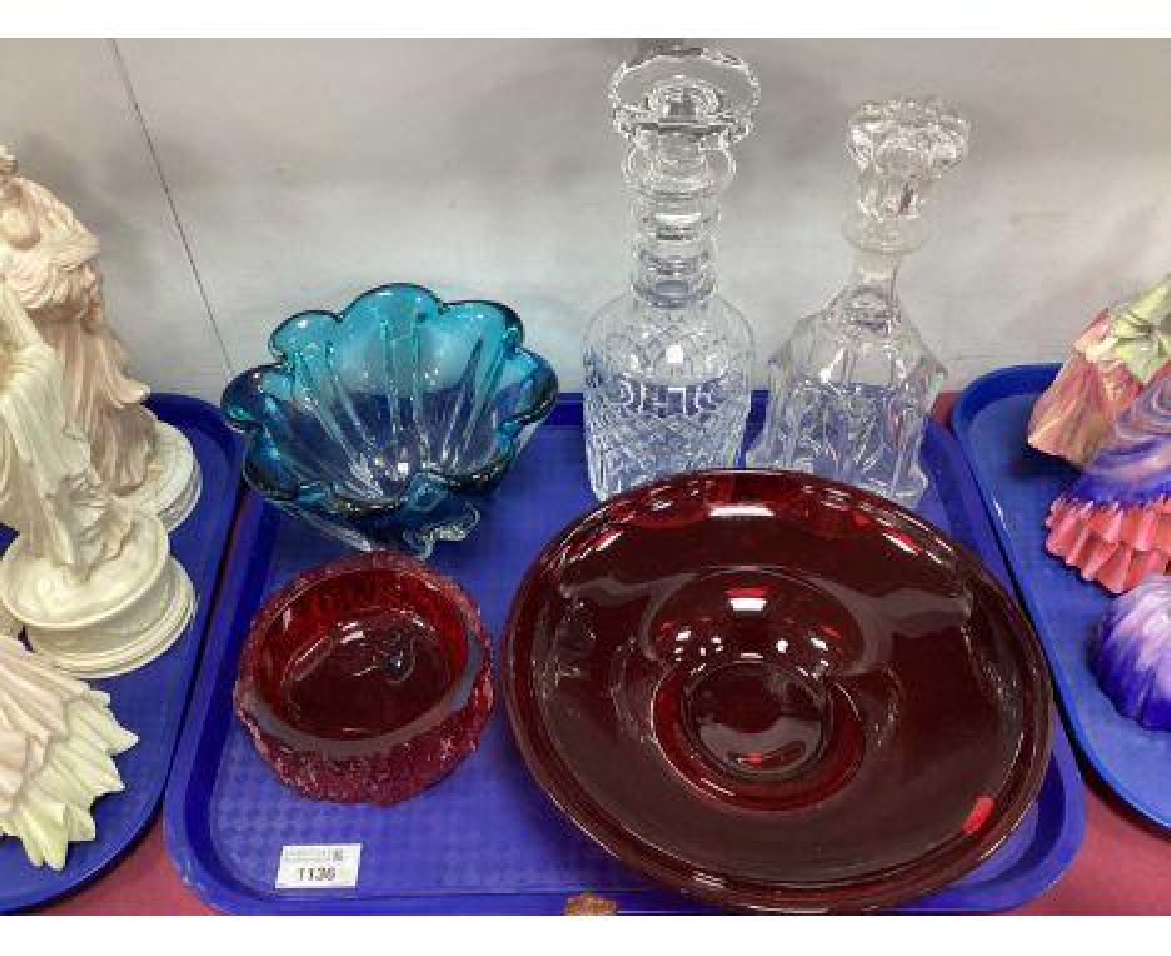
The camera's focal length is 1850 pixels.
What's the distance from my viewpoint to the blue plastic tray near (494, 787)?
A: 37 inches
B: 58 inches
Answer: A
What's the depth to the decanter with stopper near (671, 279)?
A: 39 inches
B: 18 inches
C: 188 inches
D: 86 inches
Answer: A
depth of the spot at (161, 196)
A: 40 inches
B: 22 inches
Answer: A
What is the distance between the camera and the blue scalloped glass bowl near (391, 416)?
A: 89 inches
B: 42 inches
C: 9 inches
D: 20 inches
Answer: B
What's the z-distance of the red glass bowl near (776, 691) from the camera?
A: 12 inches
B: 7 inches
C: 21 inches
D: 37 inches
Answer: D
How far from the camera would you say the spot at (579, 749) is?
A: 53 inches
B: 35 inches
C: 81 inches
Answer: B
